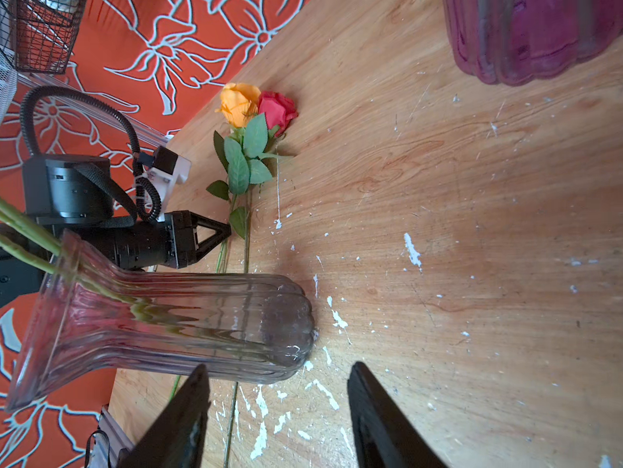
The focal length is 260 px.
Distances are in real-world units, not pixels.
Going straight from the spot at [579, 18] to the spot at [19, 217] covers 12.8 inches.
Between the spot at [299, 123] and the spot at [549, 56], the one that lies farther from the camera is the spot at [299, 123].
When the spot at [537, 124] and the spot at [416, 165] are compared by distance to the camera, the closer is the spot at [537, 124].
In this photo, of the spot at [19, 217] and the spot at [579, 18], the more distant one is the spot at [579, 18].
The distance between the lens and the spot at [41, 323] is 4.5 inches.
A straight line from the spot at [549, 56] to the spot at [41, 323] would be 12.8 inches long.
